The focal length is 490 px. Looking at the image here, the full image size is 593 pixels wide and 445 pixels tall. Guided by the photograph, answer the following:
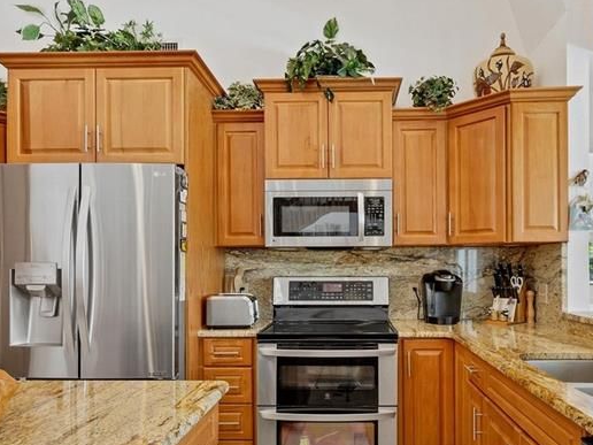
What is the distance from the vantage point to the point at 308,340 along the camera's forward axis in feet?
8.81

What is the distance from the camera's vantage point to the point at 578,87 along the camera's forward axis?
8.91 ft

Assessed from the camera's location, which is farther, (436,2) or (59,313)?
(436,2)

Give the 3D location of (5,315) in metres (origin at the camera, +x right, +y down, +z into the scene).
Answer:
(-1.45, 0.49, 2.61)

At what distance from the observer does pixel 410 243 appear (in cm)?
310

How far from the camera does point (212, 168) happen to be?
326cm

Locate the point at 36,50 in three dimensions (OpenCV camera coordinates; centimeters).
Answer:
(-175, -115, 372)

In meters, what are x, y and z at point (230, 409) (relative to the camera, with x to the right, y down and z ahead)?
(-0.37, 1.08, 2.76)

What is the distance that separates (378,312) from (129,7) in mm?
2722

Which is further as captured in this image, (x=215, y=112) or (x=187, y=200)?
(x=215, y=112)

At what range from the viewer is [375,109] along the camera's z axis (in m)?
3.07

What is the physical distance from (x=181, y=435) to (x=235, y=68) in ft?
9.74

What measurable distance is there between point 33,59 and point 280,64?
4.86ft

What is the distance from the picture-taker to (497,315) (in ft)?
10.1

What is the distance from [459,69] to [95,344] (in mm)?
2836

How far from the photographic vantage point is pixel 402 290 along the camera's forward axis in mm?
3336

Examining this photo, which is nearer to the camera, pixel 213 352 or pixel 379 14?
pixel 213 352

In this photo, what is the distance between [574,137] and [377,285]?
1.49 m

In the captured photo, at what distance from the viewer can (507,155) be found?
9.21ft

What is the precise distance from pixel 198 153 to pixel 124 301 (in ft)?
3.12

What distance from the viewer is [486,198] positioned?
2.91m
